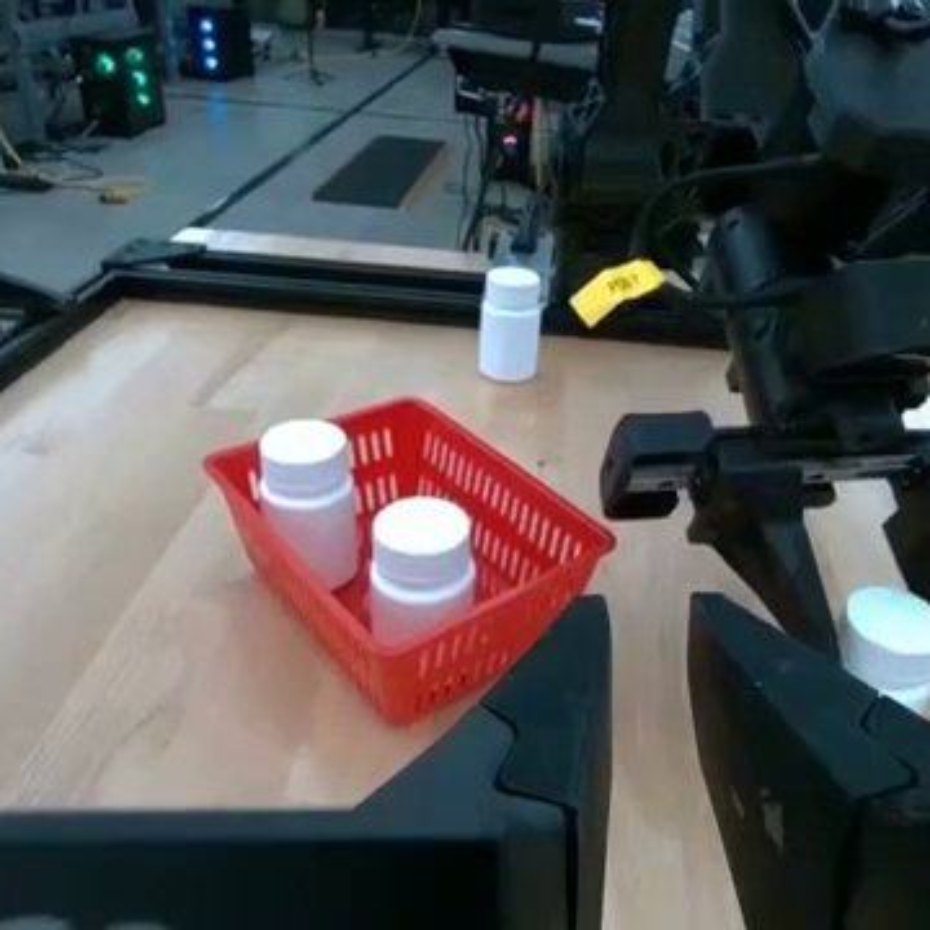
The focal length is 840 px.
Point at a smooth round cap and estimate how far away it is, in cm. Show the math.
Position in the image: (303, 443)
Edge pixels: (262, 457), (347, 457)
Span in pixels = 347 - 262 = 85 px
Actual span ≈ 3.5 cm
Distance = focal length · actual span / span in pixels = 840 · 3.5 / 85 = 34.6 cm
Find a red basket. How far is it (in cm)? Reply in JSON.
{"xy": [525, 525], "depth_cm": 38.2}
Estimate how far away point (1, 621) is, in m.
0.354
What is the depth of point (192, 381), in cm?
54.9
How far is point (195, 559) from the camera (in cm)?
39.9
